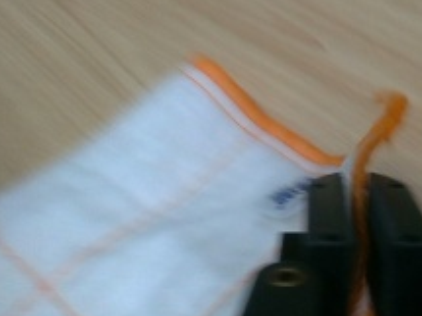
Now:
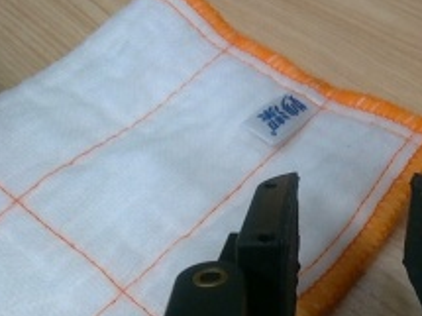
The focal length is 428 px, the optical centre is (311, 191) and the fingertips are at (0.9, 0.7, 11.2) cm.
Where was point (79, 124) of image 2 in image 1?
[109, 208]
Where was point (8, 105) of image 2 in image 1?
[43, 186]
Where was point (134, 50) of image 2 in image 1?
[165, 132]
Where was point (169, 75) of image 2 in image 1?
[197, 158]
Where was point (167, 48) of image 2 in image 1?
[197, 130]
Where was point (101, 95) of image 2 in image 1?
[131, 178]
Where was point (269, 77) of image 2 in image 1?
[292, 160]
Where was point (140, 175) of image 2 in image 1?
[162, 259]
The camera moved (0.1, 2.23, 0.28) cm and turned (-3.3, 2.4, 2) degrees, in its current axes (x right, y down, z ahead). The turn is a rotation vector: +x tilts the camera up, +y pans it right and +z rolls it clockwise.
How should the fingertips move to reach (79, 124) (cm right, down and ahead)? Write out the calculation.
Match in image 1: (109, 208)
Lens distortion: small
Corrected for the turn = (109, 208) rotated by (3.3, -2.4, -2) degrees = (87, 191)
Shift in y = 191 − 124 = 67 px
Pixels from centre = 191 − 191 = 0 px
Depth = (focal length × move down − pixels from centre × move ahead) ÷ shift = (428 × 2.23 − 0 × 0.28) ÷ 67 = (954.44 − 0) ÷ 67 = 954.44 ÷ 67 = 14.2 cm
Right of the camera = (x − centre x) × depth ÷ focal length = (79 − 311) × 14.2 ÷ 428 = -7.7 cm
Down from the camera = (y − centre y) × depth ÷ focal length = (124 − 191) × 14.2 ÷ 428 = -2.2 cm
From the fingertips = (right, down, depth) − fingertips = (-7.7, -2.2, 14.2) − (0.9, 0.7, 11.2) = (-8.6, -2.9, 3.0) cm
Between the fingers? no
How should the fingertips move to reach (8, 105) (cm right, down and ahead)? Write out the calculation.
Match in image 1: (43, 186)
Lens distortion: small
Corrected for the turn = (43, 186) rotated by (3.3, -2.4, -2) degrees = (16, 171)
Shift in y = 171 − 105 = 66 px
Pixels from centre = 171 − 191 = -20 px
Depth = (focal length × move down − pixels from centre × move ahead) ÷ shift = (428 × 2.23 − (-20) × 0.28) ÷ 66 = (954.44 − (-5.6)) ÷ 66 = 960.04 ÷ 66 = 14.5 cm
Right of the camera ≈ -10.4 cm
Down from the camera ≈ -3.0 cm
From the fingertips = (right, down, depth) − fingertips = (-10.4, -3.0, 14.5) − (0.9, 0.7, 11.2) = (-11.3, -3.7, 3.3) cm
Between the fingers? no
